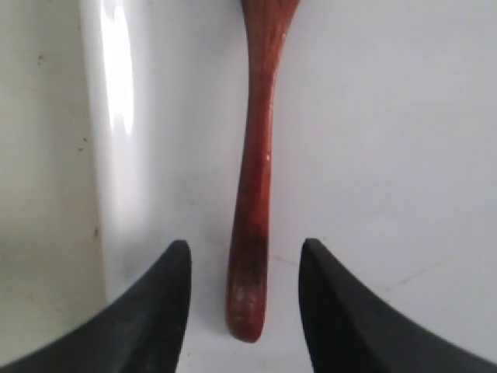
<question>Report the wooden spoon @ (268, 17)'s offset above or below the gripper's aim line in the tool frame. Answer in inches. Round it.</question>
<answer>3 up</answer>
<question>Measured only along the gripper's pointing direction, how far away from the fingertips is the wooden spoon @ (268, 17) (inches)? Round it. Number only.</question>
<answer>1</answer>
